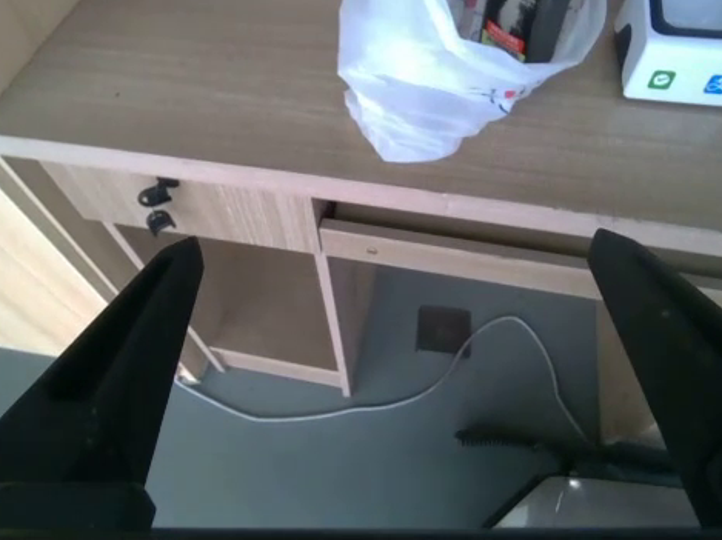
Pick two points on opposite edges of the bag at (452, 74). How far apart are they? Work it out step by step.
True size ≈ 16.6 cm
Opposite edges: (339, 74), (554, 74)
Apparent size = 554 − 339 = 215 px
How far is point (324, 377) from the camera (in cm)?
101.0
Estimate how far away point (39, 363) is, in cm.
116.7
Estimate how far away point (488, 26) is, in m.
0.441
